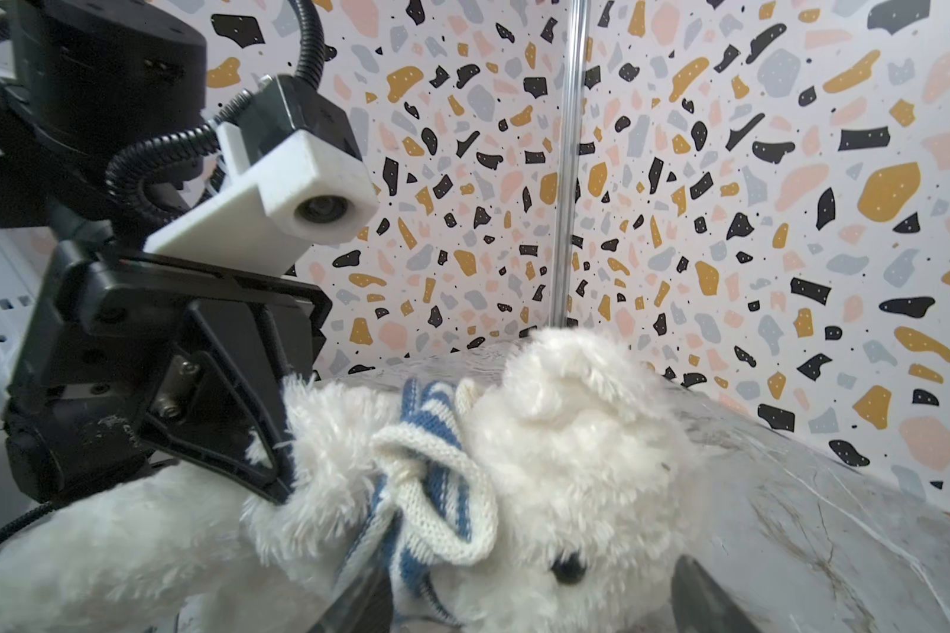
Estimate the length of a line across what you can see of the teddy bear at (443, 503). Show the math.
True span ≈ 24.2 cm
Opposite edges: (68, 506), (702, 502)
Apparent span = √((702 − 68)² + (506 − 502)²) = 634 px
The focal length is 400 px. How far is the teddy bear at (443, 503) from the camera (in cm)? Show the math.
Distance from the camera = focal length × true span ÷ apparent span = 400 × 24.2 ÷ 634 = 15.3 cm
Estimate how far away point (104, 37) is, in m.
0.150
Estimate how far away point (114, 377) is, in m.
0.159
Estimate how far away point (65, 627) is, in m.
0.142
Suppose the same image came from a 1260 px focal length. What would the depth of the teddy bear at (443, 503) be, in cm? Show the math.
Distance from the camera = focal length × true span ÷ apparent span = 1260 × 24.2 ÷ 634 = 48.1 cm
